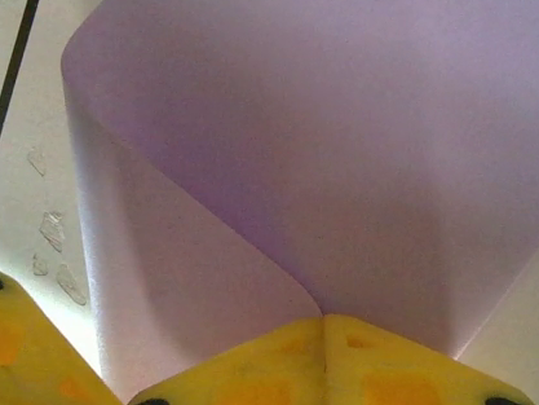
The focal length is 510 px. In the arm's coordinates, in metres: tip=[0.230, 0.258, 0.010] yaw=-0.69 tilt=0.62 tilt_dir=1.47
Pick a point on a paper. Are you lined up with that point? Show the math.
Paper: pixel (380, 53)
Spot straight below the gripper: (326, 342)
Offset right in the image: about 0.013 m
Offset up in the image: about 0.052 m
Image right, in the arm's axes = (cos(yaw), sin(yaw)) = (cos(-0.69), sin(-0.69)) = (0.771, -0.637)
Image up, in the arm's axes = (-sin(yaw), cos(yaw)) = (0.637, 0.771)
Move = offset right * image right + offset up * image up = 0.013 * (0.771, -0.637) + 0.052 * (0.637, 0.771) = (0.043, 0.032) m
Goal = tip + move = (0.230, 0.258) + (0.043, 0.032) = (0.273, 0.290) m
Length of the move = sqrt(0.043^2 + 0.032^2) = 0.054 m
Lined up (within 0.02 m)? 0.054 >= 0.02, so no
